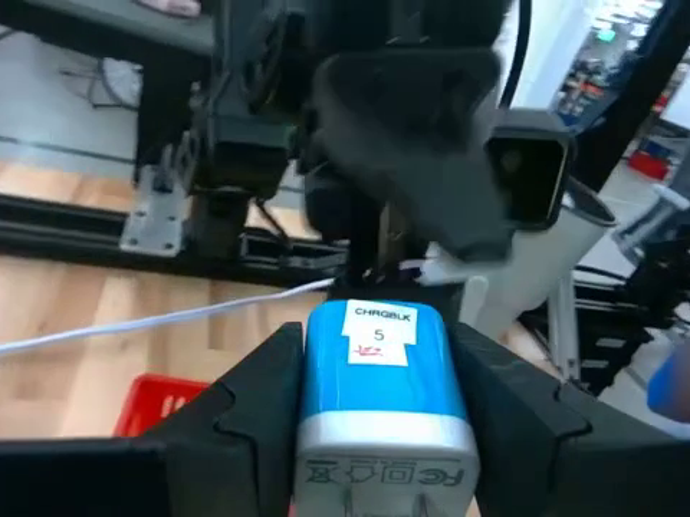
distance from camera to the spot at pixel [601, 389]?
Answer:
~66.5cm
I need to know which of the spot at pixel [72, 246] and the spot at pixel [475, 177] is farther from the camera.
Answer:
the spot at pixel [72, 246]
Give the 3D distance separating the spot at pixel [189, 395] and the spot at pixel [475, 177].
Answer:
~21.8cm
